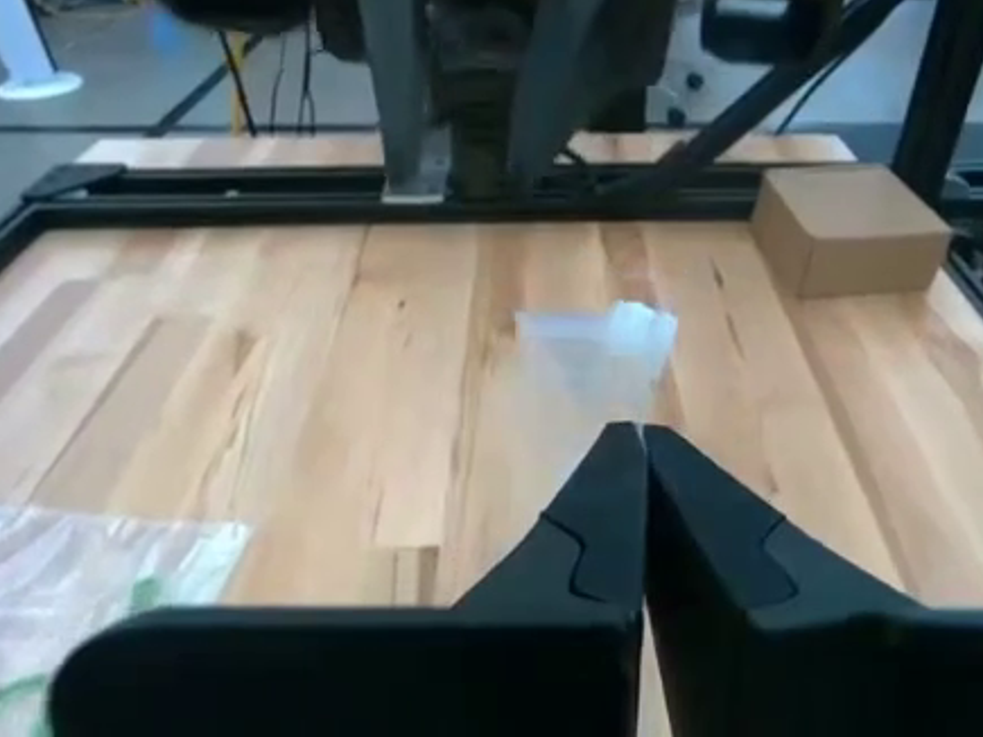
The fingertips would draw level with the cardboard box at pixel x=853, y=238 after a forward move of 40.5 centimetres.
The arm's lateral step to align the jaws with the cardboard box is 18.1 centimetres to the right.
